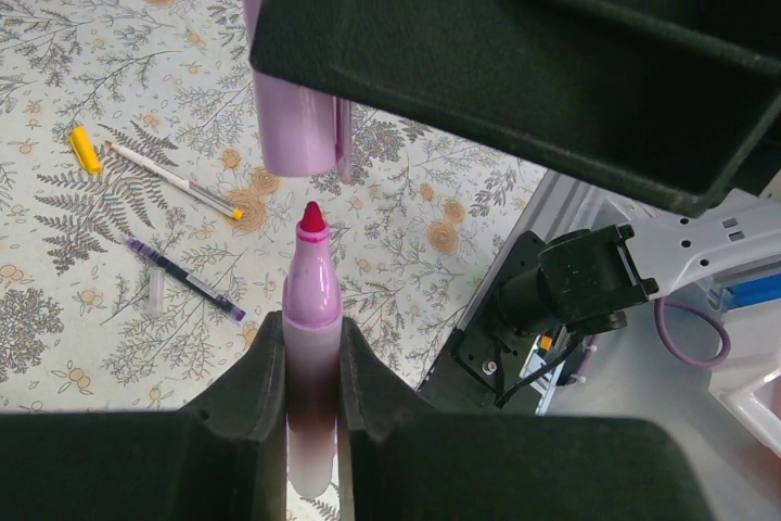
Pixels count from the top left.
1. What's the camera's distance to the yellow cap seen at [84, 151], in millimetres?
Maybe 396 millimetres.
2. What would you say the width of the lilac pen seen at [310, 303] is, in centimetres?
Something like 1.3 centimetres.
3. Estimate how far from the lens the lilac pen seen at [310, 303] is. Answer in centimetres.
Depth: 10.5 centimetres.
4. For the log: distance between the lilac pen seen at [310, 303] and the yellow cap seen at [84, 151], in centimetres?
Around 36.9 centimetres, point to point.
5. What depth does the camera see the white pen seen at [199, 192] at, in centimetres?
42.5 centimetres.
